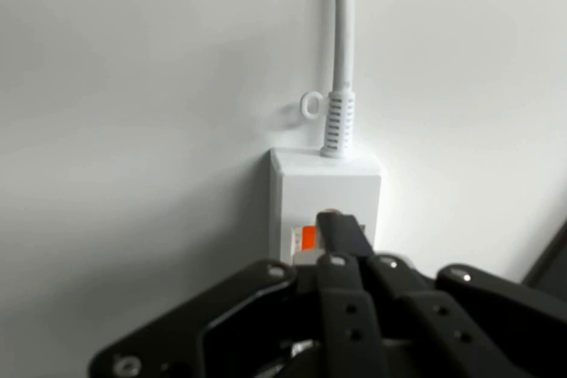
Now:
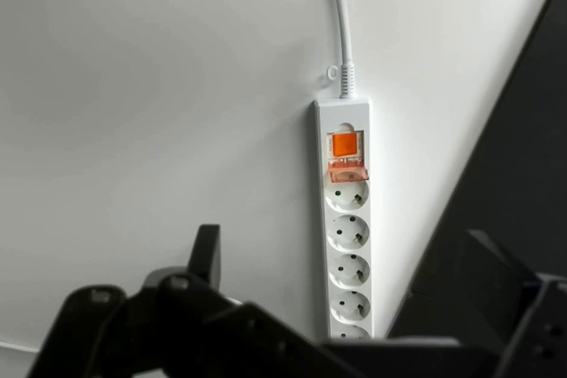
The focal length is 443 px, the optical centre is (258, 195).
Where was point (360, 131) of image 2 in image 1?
[358, 227]
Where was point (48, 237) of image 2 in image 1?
out of view
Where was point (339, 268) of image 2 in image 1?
out of view
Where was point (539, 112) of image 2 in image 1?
out of view
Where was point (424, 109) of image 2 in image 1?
[459, 187]
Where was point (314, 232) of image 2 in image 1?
hidden
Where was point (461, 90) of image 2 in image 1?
[525, 163]
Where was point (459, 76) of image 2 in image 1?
[527, 139]
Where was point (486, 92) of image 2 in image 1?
[563, 171]
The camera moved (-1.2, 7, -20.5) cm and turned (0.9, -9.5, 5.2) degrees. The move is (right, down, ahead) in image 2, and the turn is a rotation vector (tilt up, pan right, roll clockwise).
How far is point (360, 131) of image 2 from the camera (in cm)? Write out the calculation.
In image 1: (358, 227)
Lens distortion: small
Without the rotation = (358, 227) rotated by (-0.9, 9.5, -5.2) degrees = (442, 223)
Disparity in y = 223 - 131 = 92 px
Pixels from centre = 223 - 195 = 28 px
Depth = (focal length * move down - pixels from centre * move ahead) / disparity = (443 * 7 - 28 * (-20.5)) / 92 = (3101 - (-574)) / 92 = 3675 / 92 = 39.9 cm
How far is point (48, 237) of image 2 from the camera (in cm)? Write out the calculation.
In image 1: out of view, so can't triangulate
Depth ~ 51.1 cm
